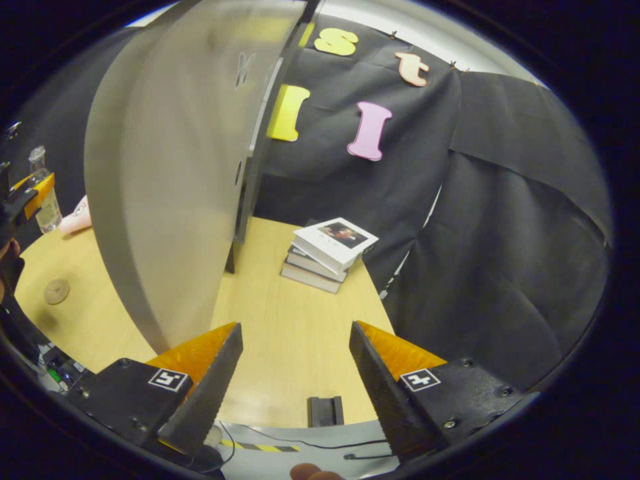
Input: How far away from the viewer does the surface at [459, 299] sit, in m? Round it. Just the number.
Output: 0.73
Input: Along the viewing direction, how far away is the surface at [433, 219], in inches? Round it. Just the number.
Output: 37
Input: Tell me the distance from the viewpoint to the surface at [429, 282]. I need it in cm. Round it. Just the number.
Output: 89
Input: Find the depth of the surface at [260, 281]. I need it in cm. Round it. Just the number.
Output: 48
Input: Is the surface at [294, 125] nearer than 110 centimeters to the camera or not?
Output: Yes.
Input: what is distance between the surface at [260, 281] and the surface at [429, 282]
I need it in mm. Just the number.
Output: 765
